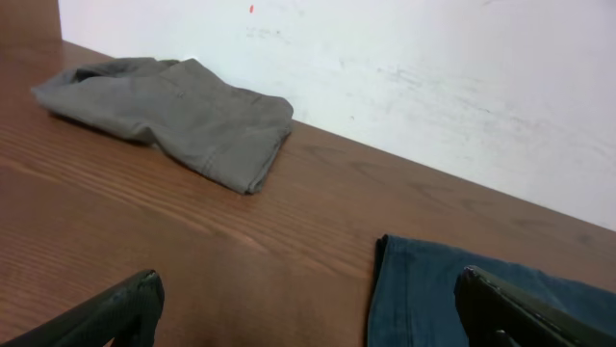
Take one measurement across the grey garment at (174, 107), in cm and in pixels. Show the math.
True size ≈ 30.7 cm
Endpoints: (81, 67), (276, 152)
Apparent size = √((276 - 81)² + (152 - 67)²) = 213 px
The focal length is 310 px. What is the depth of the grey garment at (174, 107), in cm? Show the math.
Distance from the camera = focal length × true size / apparent size = 310 × 30.7 / 213 = 44.7 cm
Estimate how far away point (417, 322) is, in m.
0.294
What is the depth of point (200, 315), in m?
0.244
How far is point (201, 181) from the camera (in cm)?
37.9
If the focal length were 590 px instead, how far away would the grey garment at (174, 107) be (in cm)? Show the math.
Distance from the camera = focal length × true size / apparent size = 590 × 30.7 / 213 = 85.0 cm
